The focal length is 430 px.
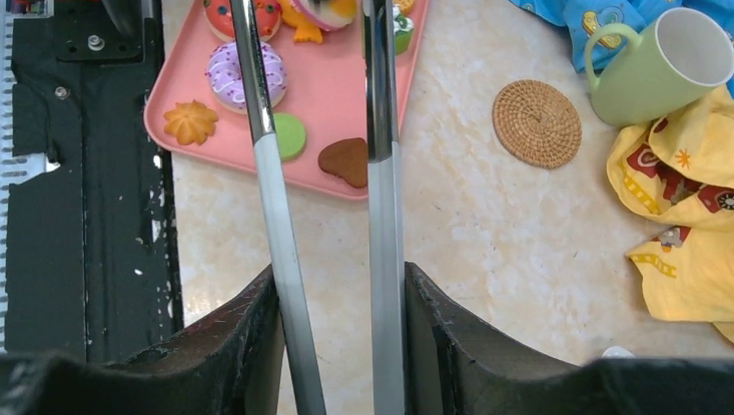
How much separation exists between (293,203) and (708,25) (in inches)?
16.28

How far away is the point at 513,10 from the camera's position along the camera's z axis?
0.49 meters

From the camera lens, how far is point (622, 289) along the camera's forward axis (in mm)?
420

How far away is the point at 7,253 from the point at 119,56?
0.611 feet

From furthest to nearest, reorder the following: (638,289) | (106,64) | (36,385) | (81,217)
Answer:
1. (638,289)
2. (106,64)
3. (81,217)
4. (36,385)

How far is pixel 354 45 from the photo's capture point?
43.6 cm

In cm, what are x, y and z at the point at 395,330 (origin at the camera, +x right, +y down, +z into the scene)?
(0.8, 3.5, 12.2)

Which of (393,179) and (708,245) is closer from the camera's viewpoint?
(393,179)

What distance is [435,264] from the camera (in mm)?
390

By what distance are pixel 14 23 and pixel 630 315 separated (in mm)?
622

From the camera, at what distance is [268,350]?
11.0 cm

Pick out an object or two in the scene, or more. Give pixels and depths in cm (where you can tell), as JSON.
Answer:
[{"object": "coaster", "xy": [536, 124], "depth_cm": 44.9}, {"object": "purple donut", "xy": [273, 74]}]

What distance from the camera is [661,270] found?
422 mm

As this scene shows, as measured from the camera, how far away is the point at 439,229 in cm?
40.1

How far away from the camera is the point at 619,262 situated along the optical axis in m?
0.43

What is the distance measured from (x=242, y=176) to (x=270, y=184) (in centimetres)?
27.7

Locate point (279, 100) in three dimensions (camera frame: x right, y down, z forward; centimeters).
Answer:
(-7.9, -9.7, 39.3)

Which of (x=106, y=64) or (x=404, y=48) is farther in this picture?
(x=404, y=48)
